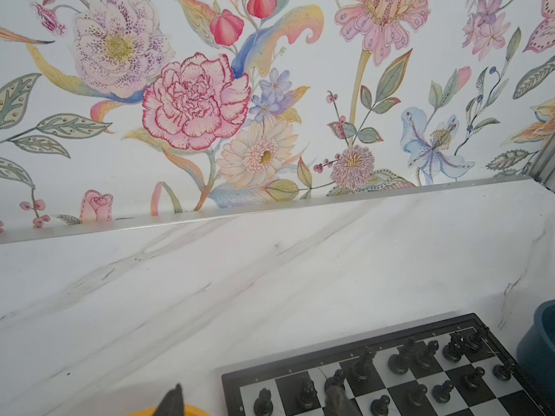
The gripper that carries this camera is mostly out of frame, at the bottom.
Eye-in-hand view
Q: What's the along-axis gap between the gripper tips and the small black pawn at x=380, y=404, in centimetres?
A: roughly 14.0 centimetres
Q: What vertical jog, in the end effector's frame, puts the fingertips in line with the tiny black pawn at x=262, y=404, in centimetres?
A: down: 18.7 centimetres
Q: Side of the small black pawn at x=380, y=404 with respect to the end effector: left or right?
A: right
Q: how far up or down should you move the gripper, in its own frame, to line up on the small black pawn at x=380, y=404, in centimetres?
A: down: 19.4 centimetres
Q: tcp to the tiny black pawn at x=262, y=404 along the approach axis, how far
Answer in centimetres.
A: roughly 13.7 centimetres
